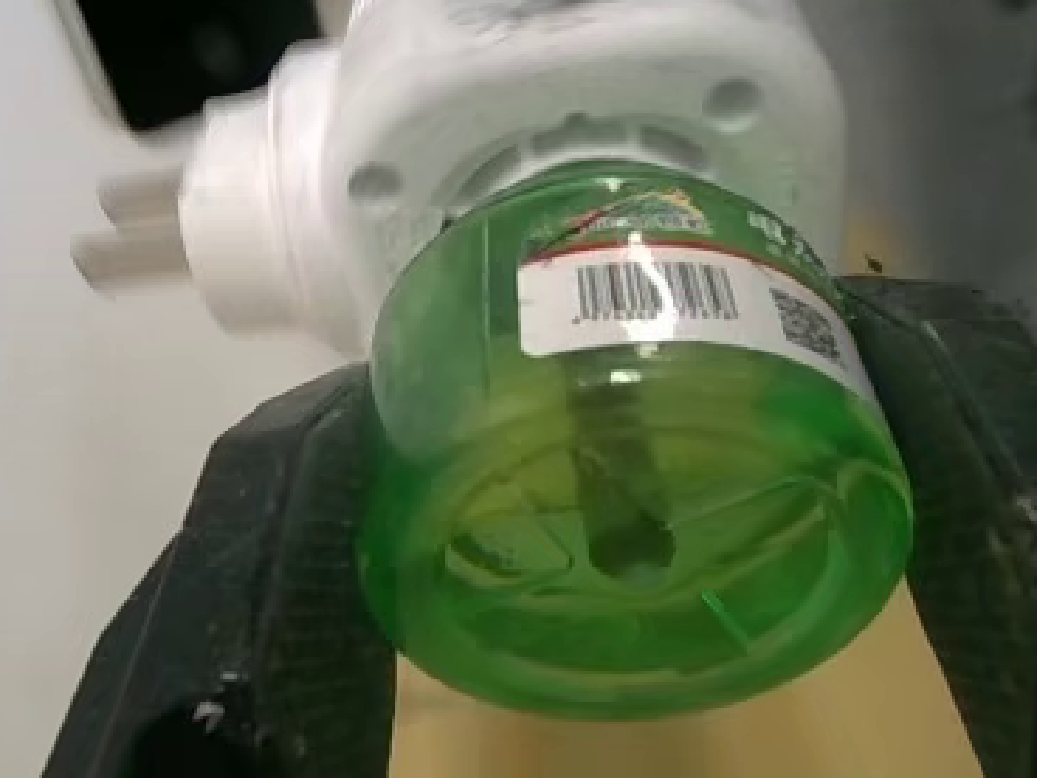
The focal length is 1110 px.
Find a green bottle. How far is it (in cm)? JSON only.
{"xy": [643, 491], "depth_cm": 8.0}
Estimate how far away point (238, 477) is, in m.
0.078
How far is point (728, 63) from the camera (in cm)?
10.1
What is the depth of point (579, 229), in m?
0.085
